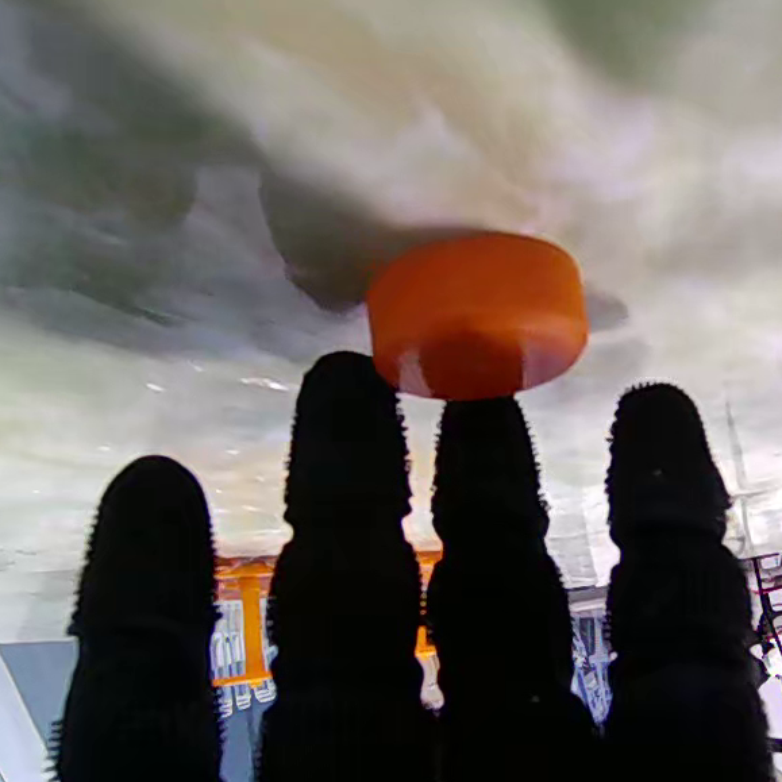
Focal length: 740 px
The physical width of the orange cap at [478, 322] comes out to 3 cm.
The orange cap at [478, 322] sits 10 cm from the camera.
